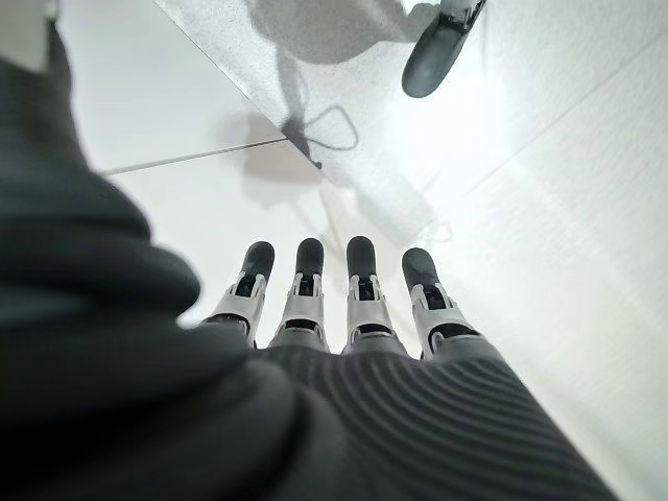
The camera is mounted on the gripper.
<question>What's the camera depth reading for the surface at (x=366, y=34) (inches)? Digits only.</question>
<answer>18.9</answer>
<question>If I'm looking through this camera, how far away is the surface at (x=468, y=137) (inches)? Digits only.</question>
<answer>20.2</answer>
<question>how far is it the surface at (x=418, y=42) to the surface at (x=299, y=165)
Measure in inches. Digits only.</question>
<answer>10.1</answer>
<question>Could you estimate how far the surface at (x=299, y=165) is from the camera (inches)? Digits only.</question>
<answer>18.8</answer>
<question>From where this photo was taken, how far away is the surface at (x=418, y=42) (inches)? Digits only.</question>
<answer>18.3</answer>
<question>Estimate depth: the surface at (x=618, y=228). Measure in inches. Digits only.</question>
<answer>20.4</answer>
